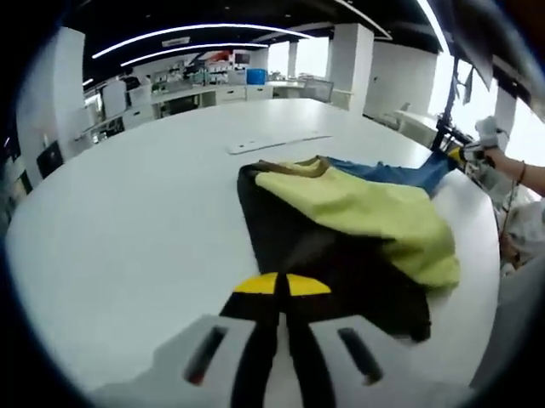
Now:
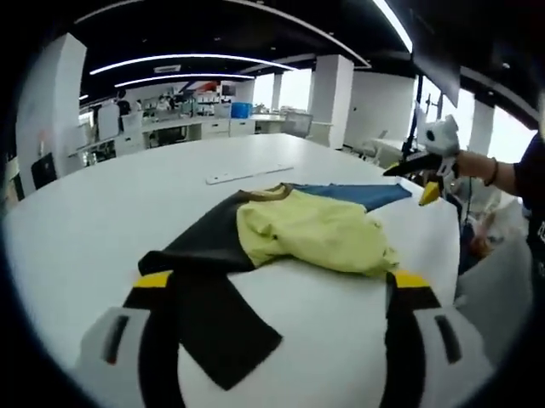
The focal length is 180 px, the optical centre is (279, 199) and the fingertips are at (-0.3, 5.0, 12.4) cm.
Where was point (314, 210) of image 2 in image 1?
[364, 194]
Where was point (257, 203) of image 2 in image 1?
[290, 179]
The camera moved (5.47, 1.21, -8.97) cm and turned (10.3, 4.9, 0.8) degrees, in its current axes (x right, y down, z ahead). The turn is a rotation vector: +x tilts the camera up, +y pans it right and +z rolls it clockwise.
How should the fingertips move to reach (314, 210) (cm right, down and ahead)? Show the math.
Same point in image 1: (364, 194)
Lens distortion: too large to triangulate
Depth ≈ 35.7 cm
Right of the camera = (x - centre x) · depth / focal length = (314 - 279) · 35.7 / 180 = 6.9 cm
Down from the camera = (y - centre y) · depth / focal length = (210 - 199) · 35.7 / 180 = 2.2 cm
Offset = (right, down, depth) - fingertips = (6.9, 2.2, 35.7) - (-0.3, 5.0, 12.4) = (7.2, -2.8, 23.3) cm
Between the fingers? no
